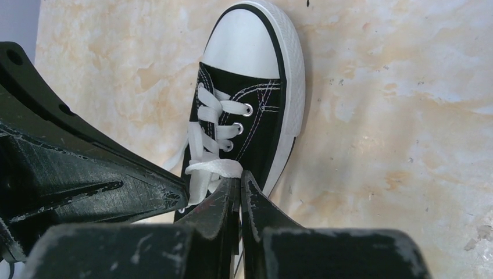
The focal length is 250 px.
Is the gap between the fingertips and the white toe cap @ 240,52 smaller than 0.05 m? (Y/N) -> N.
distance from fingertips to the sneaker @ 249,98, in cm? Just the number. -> 5.7
